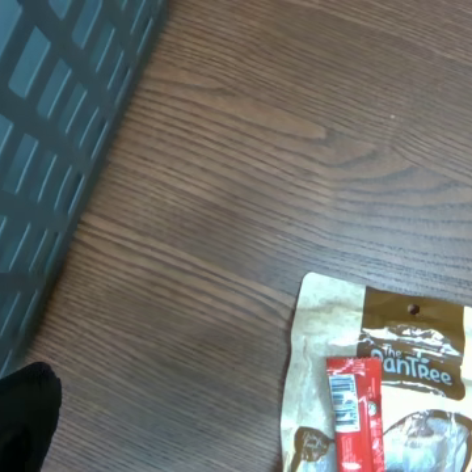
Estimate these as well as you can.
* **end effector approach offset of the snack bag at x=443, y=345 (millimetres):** 148
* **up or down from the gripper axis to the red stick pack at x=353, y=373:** down
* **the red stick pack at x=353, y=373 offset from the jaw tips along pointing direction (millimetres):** 127
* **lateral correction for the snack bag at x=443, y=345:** right
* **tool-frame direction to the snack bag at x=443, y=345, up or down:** down
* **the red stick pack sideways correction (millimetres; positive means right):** 46
